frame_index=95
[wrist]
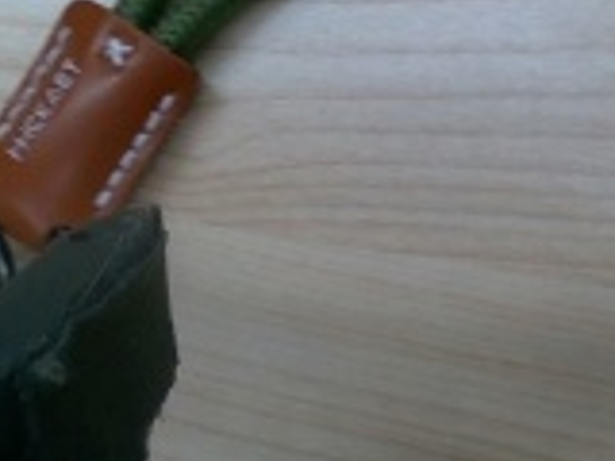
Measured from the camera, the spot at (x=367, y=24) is 139 millimeters away.
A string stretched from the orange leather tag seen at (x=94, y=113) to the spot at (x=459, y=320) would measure 67 millimeters.
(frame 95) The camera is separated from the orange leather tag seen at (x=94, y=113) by 135 millimeters.
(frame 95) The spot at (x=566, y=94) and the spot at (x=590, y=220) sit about 21 millimeters from each other.
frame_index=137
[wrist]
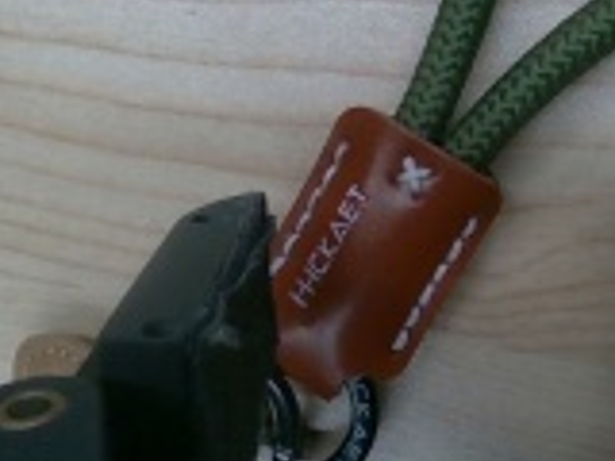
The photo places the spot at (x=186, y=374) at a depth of 70 millimeters.
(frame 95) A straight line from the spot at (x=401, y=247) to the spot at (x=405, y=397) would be 25 millimeters long.
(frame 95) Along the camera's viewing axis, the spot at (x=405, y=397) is 138 millimeters out.
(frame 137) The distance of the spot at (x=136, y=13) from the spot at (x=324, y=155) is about 39 millimeters.
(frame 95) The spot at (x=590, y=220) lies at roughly 132 millimeters from the camera.
